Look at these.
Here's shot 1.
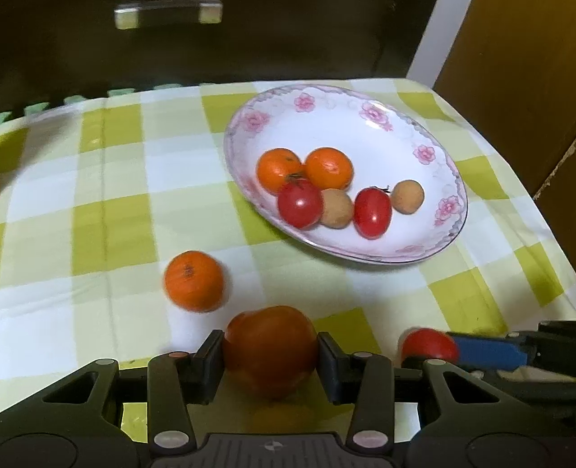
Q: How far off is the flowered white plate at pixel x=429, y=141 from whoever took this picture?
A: The camera is 26.7 centimeters from the flowered white plate at pixel x=429, y=141.
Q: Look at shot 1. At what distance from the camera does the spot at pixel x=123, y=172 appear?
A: Depth: 22.2 centimeters.
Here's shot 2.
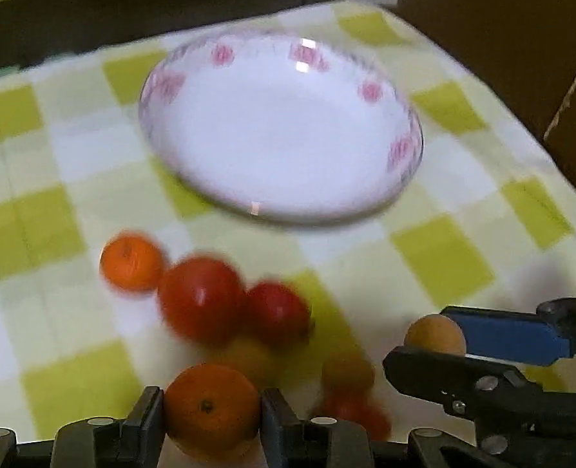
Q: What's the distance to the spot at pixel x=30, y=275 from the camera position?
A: About 23.0 centimeters.
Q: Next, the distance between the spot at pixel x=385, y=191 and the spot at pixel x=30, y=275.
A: 20.3 centimeters or so.
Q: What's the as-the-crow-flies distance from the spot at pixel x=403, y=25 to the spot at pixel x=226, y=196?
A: roughly 32.5 centimeters
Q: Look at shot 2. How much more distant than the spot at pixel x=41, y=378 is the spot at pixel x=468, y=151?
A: Roughly 15.7 centimeters farther from the camera.
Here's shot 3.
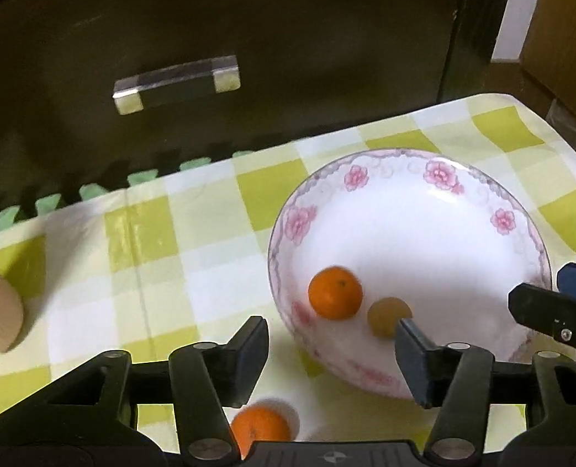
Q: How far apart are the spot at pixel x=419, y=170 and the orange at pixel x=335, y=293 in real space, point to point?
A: It's about 12.3 centimeters.
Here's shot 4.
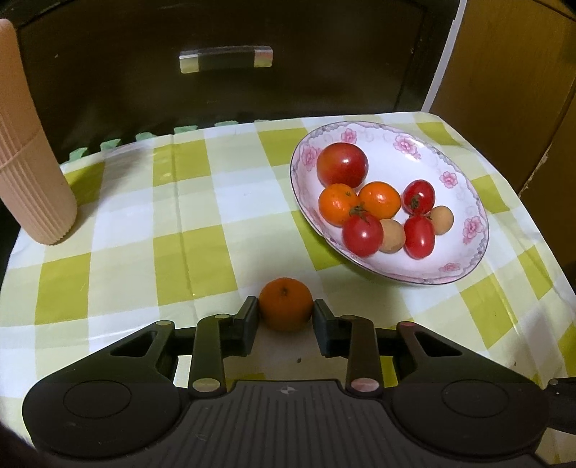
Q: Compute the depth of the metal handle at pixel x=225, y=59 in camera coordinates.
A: About 20.5 centimeters from the camera.
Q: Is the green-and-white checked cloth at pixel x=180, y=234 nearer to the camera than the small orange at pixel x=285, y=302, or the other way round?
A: the small orange
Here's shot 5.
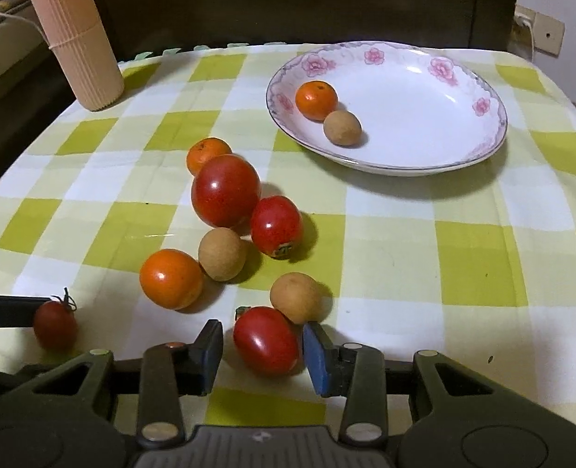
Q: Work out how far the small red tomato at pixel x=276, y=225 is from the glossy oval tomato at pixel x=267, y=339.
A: Estimated: 6.1 centimeters.
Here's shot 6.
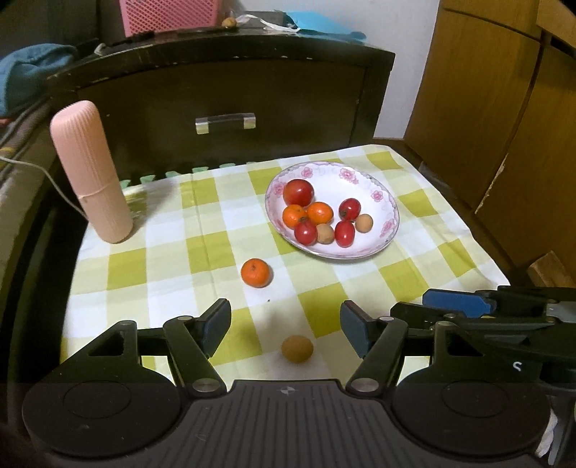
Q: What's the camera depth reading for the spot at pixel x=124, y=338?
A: It's roughly 7.6 centimeters from the lens.
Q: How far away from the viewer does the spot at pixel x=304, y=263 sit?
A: Somewhere near 32.7 centimeters.
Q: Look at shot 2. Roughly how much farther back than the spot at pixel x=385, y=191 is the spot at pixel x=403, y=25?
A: It's 18.1 centimeters farther away.
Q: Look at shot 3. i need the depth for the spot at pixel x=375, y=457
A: Roughly 5.8 centimeters from the viewpoint.
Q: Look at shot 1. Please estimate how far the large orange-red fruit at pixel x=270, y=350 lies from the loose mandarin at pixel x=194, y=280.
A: Roughly 6.0 centimeters.
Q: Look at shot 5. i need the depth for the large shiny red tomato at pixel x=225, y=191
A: I'd estimate 18.8 centimeters.
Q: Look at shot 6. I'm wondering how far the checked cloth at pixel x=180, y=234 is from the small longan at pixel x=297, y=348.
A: Somewhere around 20.9 centimeters.
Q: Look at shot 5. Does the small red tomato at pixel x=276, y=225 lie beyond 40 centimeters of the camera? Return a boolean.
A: False
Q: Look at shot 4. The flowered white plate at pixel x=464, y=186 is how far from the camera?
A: It's 22.0 centimeters away.
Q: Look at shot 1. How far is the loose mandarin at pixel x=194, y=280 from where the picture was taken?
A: I'd say 16.0 centimeters.
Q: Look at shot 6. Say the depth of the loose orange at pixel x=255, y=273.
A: It's roughly 28.4 centimeters from the lens.
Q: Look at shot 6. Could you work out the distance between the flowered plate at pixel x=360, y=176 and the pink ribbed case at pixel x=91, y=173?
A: The distance is about 36.5 centimeters.
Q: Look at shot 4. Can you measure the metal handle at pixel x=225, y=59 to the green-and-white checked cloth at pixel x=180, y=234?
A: Looks like 16.8 centimeters.
